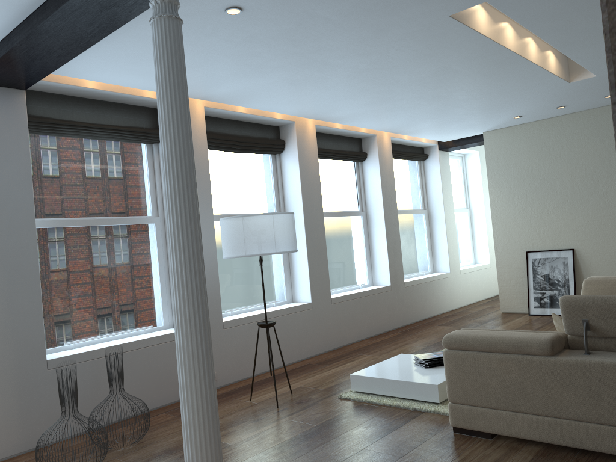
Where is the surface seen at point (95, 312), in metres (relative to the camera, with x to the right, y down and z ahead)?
(-2.00, 0.77, 5.02)

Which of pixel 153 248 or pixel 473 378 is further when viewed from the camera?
pixel 153 248

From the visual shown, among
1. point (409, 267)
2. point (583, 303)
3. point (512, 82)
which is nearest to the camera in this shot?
point (583, 303)

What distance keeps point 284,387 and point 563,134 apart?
5700 mm

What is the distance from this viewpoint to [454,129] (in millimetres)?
8366

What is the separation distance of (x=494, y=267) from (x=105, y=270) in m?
8.36

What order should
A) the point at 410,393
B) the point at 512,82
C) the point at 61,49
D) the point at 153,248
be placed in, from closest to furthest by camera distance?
the point at 61,49
the point at 410,393
the point at 153,248
the point at 512,82

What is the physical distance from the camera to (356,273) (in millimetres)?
8089

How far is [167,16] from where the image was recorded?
262 centimetres

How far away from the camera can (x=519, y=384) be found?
135 inches

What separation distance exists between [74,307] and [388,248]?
4743 millimetres

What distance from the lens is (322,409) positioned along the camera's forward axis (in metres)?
4.57

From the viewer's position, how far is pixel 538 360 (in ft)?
11.0

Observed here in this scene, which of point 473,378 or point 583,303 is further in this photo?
point 473,378

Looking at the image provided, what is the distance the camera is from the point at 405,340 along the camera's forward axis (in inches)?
283

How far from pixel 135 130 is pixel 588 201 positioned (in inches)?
251

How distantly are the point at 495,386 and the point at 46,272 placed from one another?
12.5 ft

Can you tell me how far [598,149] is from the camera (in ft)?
25.2

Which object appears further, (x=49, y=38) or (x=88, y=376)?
(x=88, y=376)

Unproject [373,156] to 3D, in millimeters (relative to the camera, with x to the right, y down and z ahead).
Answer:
(1021, -1161, 8271)

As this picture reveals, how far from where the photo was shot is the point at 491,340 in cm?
355

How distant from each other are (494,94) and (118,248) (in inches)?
182

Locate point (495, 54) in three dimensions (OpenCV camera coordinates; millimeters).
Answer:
(1719, -1620, 4894)
